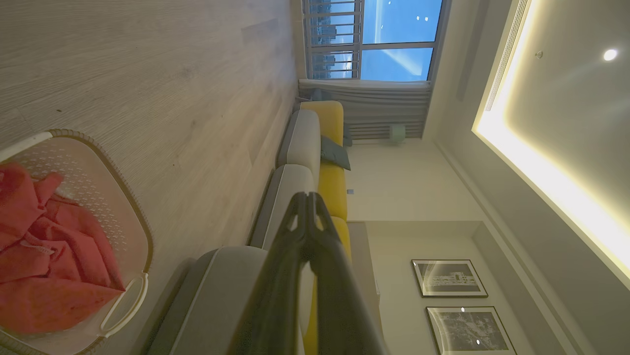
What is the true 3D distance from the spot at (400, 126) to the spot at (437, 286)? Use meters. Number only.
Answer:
2.52
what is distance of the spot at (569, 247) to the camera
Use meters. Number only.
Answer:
2.13
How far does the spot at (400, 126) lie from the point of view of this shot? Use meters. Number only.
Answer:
4.09
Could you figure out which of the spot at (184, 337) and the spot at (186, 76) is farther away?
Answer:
spot at (186, 76)
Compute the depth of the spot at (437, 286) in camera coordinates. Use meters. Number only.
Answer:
2.58
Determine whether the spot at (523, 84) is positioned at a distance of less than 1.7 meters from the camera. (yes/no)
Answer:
No.
